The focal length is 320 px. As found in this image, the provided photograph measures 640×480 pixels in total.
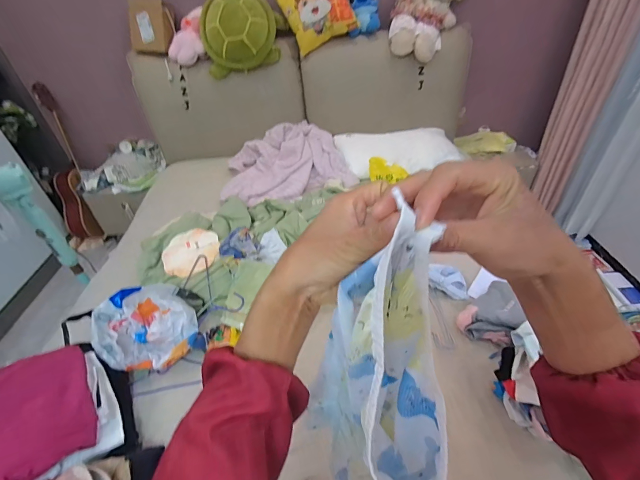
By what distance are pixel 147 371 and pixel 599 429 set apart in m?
0.999

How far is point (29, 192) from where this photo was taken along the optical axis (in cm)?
137.2

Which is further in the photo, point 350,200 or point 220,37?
point 220,37

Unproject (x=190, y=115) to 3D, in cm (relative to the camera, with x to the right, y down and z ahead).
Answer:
(-77.2, -74.1, 191.3)

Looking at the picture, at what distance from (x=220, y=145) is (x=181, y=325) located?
1.383 meters

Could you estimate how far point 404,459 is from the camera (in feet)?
0.999

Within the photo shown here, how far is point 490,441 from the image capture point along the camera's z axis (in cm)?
72.4

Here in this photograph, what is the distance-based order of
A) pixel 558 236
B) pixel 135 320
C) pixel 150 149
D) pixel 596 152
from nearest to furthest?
1. pixel 558 236
2. pixel 135 320
3. pixel 596 152
4. pixel 150 149

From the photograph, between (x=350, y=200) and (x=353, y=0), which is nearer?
(x=350, y=200)

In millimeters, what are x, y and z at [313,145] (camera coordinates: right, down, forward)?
(-36, -529, 1791)

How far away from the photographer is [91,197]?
220.5 cm

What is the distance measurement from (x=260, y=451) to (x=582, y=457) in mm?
258

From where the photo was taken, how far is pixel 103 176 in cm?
218.7

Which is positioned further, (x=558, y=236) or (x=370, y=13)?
(x=370, y=13)

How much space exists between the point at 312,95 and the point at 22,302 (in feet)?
6.465

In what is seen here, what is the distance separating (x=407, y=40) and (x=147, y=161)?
1.849 meters

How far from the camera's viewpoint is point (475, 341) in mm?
933

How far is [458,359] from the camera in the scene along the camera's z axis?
2.955ft

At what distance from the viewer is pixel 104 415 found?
0.730 m

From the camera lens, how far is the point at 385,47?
1765 mm

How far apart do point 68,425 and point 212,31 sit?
1.798m

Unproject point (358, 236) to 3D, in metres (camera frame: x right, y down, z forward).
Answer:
(0.028, -0.003, 0.228)

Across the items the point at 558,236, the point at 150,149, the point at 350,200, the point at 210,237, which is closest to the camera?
the point at 558,236
